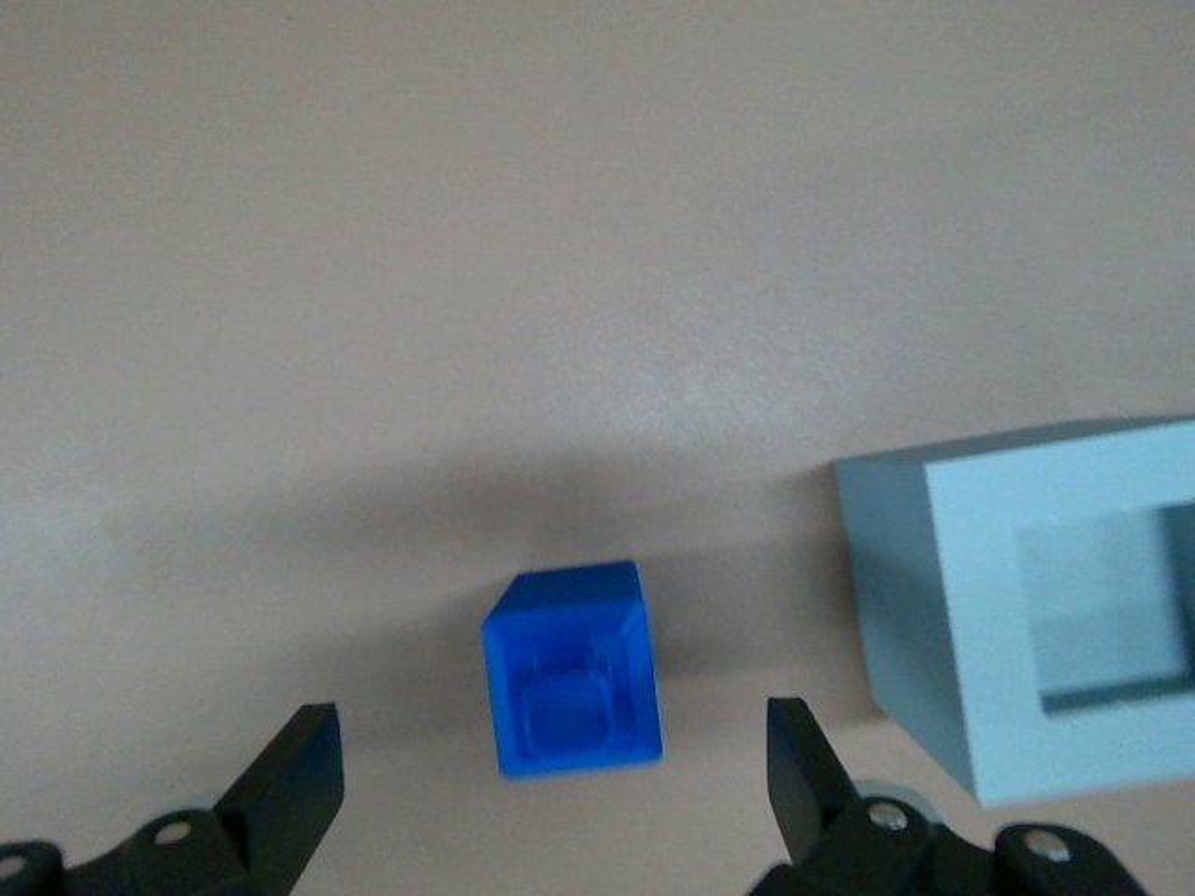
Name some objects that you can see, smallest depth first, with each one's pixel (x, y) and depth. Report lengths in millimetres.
blue cube: [568, 652]; 195 mm
light blue box: [1104, 650]; 237 mm

